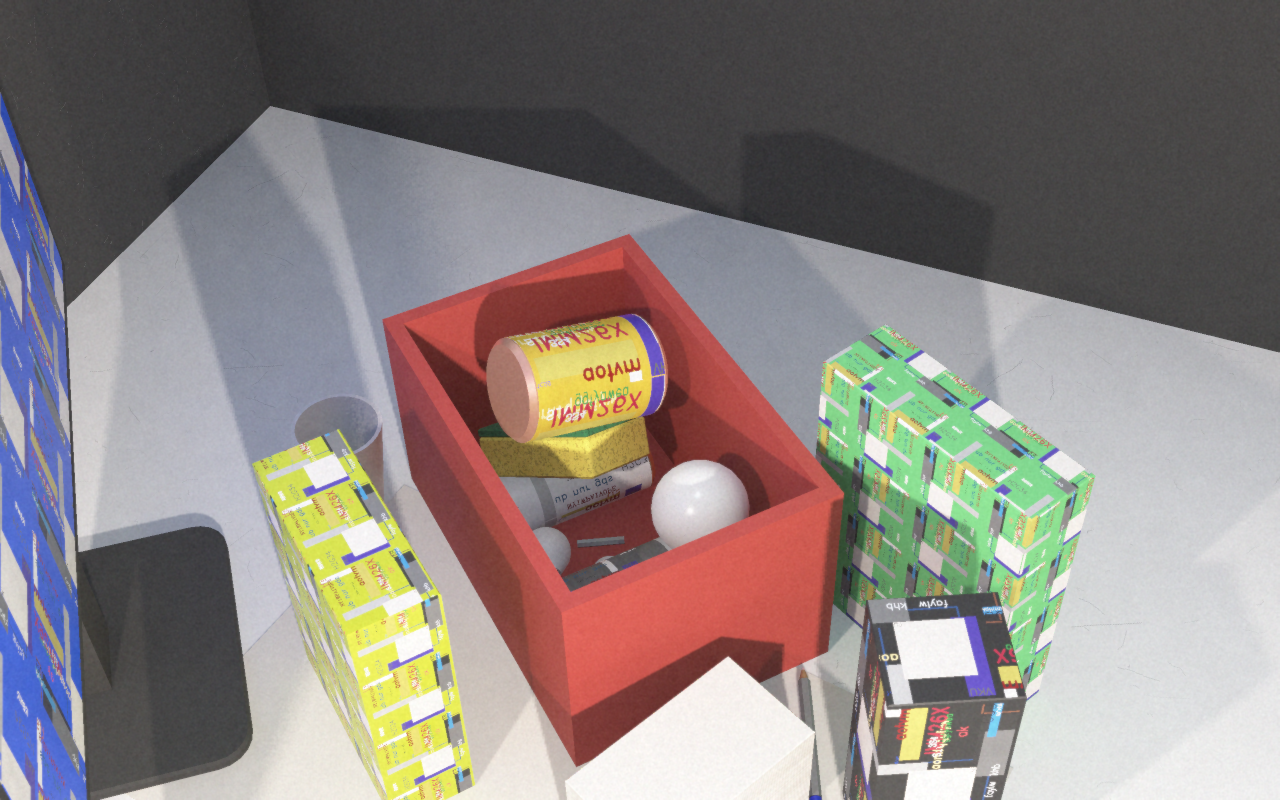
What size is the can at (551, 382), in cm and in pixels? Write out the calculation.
True size ≈ 12.5 cm
Endpoints: (489, 395), (665, 360)
Size in pixels = √((665 − 489)² + (395 − 360)²) = 179 px
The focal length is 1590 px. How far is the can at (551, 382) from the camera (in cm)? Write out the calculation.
Depth = focal length × true size ÷ size in pixels = 1590 × 12.5 ÷ 179 = 111.0 cm
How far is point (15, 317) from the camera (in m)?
1.01
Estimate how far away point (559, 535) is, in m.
1.17
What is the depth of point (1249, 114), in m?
1.21
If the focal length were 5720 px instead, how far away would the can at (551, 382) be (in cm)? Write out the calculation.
Depth = focal length × true size ÷ size in pixels = 5720 × 12.5 ÷ 179 = 399.4 cm
